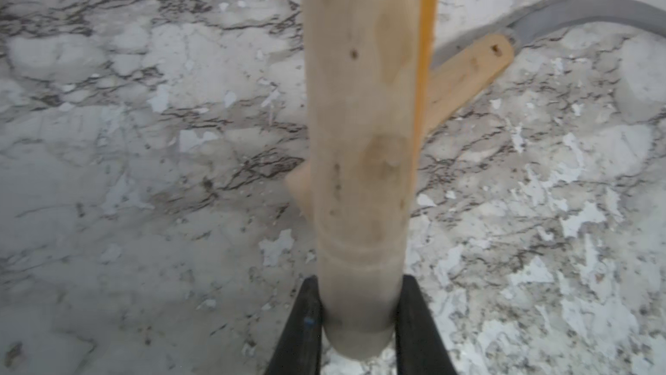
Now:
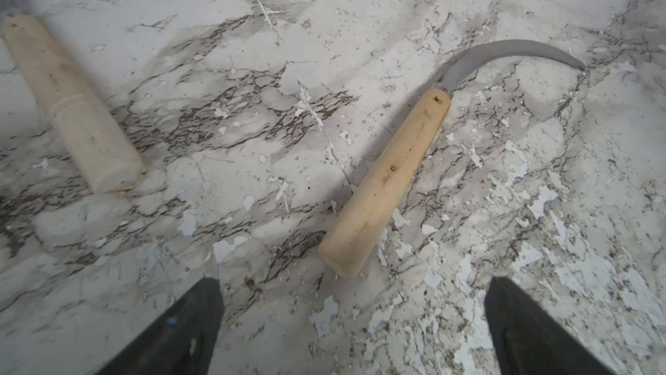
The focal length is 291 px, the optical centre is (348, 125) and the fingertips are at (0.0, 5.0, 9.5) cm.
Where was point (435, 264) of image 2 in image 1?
[417, 241]
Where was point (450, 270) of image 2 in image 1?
[433, 253]
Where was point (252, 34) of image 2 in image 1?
out of view
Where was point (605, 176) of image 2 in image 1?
out of view
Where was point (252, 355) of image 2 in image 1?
[190, 256]
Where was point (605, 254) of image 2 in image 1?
[634, 308]
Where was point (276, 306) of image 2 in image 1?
[228, 217]
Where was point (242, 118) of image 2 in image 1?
out of view
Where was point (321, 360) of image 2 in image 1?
[258, 288]
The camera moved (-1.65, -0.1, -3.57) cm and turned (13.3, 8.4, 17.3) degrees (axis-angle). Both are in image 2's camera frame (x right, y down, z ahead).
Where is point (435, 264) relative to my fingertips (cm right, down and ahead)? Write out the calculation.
Match in image 1: (417, 241)
Lens distortion: small, but non-square pixels can throw off triangulation
Depth by eye: about 16.2 cm
Right of the camera: about 4.8 cm
Down from the camera: about 7.2 cm
Offset = (right, down, depth) - fingertips = (4.8, 7.2, 16.2) - (0.0, 5.0, 9.5) = (4.8, 2.2, 6.7) cm
Between the fingers? no
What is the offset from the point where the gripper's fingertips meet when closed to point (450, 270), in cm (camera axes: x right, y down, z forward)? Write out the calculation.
Match in image 1: (433, 253)
Lens distortion: small
With the camera's turn undone = (433, 253) rotated by (-13.3, -8.4, -17.3) degrees = (444, 306)
Shift in y = 306 - 270 = 36 px
Pixels from centre = 306 - 125 = 181 px
Depth = (focal length * move down - pixels from centre * move ahead) / shift = (291 * (-0.1) - 181 * (-3.57)) / 36 = (-29.1 - (-646.17)) / 36 = 617.07 / 36 = 17.1 cm
Right of the camera: about 6.0 cm
Down from the camera: about 8.0 cm
Offset = (right, down, depth) - fingertips = (6.0, 8.0, 17.1) - (0.0, 5.0, 9.5) = (6.0, 3.0, 7.6) cm
Between the fingers? no
